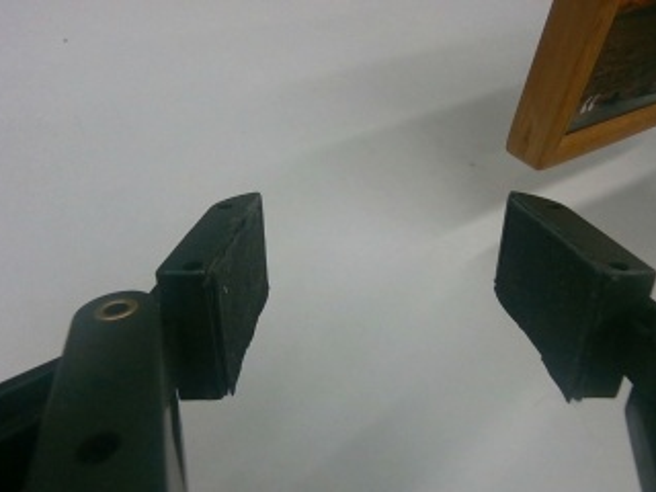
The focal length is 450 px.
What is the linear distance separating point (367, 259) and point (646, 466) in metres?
0.15

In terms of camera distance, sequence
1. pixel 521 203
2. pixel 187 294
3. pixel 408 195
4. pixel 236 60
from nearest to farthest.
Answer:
pixel 187 294
pixel 521 203
pixel 408 195
pixel 236 60

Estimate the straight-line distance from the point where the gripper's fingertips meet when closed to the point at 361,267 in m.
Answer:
0.10

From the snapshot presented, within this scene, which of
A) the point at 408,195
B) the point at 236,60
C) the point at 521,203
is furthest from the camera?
the point at 236,60

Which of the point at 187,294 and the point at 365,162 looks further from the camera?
the point at 365,162

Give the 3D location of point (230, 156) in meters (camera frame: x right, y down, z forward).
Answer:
(-0.053, -0.049, 0.247)

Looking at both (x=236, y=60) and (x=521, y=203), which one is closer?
(x=521, y=203)

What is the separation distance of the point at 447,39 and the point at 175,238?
12.66 inches

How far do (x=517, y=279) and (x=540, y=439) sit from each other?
0.10 meters

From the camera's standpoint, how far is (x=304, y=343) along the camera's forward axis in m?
0.18

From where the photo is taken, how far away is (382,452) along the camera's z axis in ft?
0.51

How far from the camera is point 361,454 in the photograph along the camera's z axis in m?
0.15

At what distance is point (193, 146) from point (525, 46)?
34.1 centimetres

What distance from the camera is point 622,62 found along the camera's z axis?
198 millimetres

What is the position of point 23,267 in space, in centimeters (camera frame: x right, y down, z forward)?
(-12.1, 0.9, 18.4)

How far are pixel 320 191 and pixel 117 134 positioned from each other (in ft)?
0.37

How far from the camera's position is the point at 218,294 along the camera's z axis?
0.08 meters

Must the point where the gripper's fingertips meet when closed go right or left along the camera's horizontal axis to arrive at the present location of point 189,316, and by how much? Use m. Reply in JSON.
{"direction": "left", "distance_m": 0.035}

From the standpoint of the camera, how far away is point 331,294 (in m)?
0.20

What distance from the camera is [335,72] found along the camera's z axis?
0.33 meters

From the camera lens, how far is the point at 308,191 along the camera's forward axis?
0.785 ft

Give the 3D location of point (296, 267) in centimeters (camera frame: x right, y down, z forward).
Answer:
(-1.4, 1.0, 20.5)

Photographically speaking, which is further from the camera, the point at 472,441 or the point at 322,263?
the point at 322,263

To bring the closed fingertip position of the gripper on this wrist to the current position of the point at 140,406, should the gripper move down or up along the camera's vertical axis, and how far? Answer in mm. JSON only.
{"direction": "down", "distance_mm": 25}

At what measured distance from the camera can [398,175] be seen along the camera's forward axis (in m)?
0.26

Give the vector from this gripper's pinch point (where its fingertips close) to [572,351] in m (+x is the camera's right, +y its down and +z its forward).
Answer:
(0.034, 0.024, -0.027)

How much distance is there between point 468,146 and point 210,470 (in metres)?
0.24
